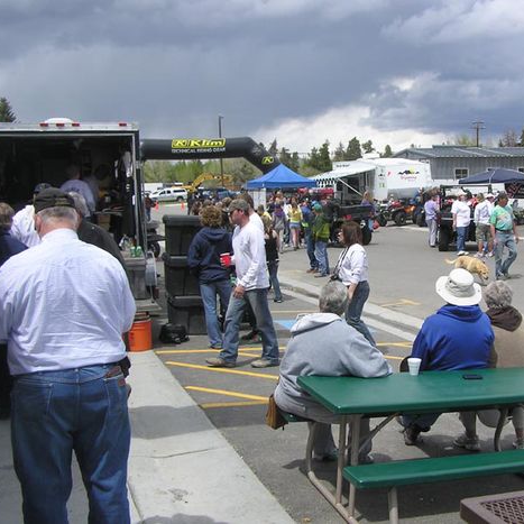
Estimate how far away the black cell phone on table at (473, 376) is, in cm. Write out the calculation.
Opposite edges: (462, 377), (482, 377)
Real size ≈ 13.9 cm
Size in pixels = 482 - 462 = 20 px
Focal length ≈ 710 px
Distance = focal length * real size / size in pixels = 710 * 13.9 / 20 = 493.4 cm
